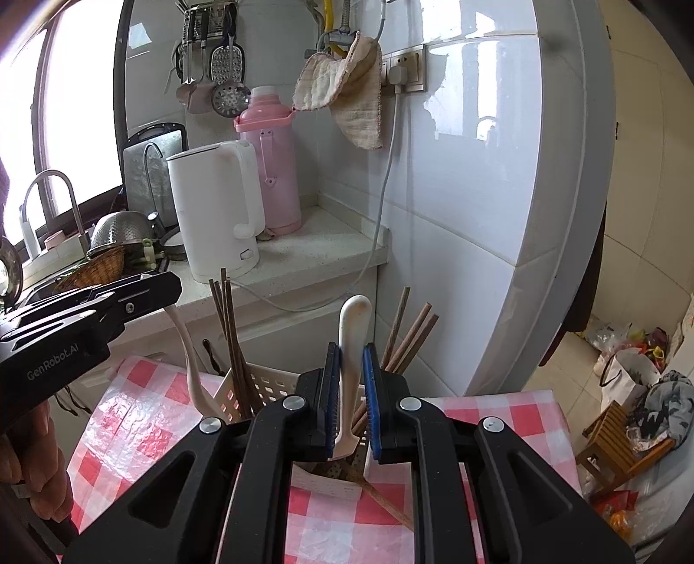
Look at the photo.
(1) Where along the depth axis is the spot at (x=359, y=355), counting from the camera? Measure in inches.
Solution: 4.8
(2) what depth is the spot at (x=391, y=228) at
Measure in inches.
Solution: 21.0
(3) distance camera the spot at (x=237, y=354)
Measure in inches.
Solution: 9.2
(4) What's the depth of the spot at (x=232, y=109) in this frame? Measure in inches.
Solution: 20.3
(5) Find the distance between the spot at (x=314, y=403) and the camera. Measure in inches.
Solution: 3.2
